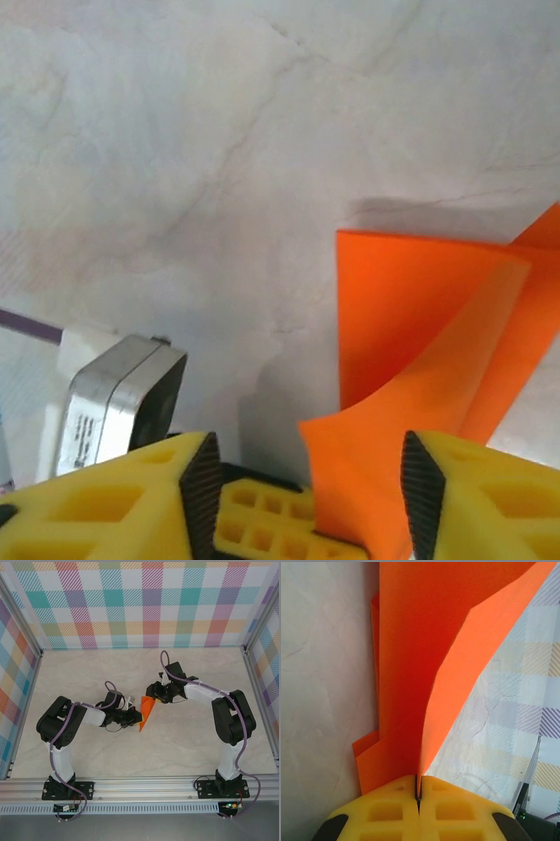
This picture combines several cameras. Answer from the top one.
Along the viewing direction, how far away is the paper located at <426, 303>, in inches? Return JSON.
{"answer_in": 5.4}
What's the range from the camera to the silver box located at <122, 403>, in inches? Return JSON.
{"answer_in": 5.5}
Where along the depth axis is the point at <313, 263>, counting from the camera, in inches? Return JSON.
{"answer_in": 6.8}
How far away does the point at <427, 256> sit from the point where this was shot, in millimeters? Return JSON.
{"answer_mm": 134}
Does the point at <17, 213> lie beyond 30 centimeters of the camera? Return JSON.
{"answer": true}
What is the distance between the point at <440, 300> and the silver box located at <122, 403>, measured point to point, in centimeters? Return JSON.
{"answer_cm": 10.0}
